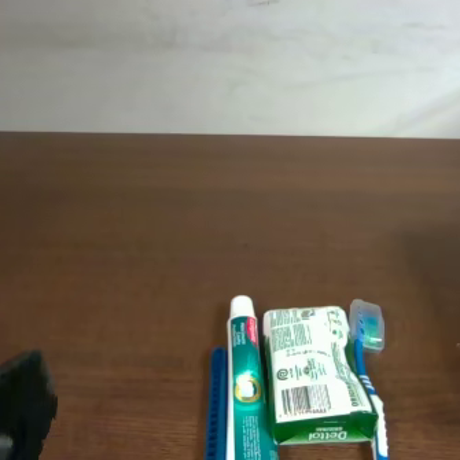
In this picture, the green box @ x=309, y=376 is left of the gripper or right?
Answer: Right.
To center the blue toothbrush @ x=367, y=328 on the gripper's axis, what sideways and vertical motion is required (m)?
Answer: Right 0.07 m; down 0.13 m.
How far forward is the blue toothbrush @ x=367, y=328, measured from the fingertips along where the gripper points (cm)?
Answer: 17 cm.
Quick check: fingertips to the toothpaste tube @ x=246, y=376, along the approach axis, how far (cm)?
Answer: 13 cm.
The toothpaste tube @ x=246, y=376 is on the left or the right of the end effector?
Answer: Left.
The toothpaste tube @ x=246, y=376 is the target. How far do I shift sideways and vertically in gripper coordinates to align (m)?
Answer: Left 0.01 m; down 0.13 m.
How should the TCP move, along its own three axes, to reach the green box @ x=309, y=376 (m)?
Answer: Right 0.02 m; down 0.12 m; forward 0.11 m.
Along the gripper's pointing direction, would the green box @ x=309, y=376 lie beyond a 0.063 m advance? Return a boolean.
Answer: True
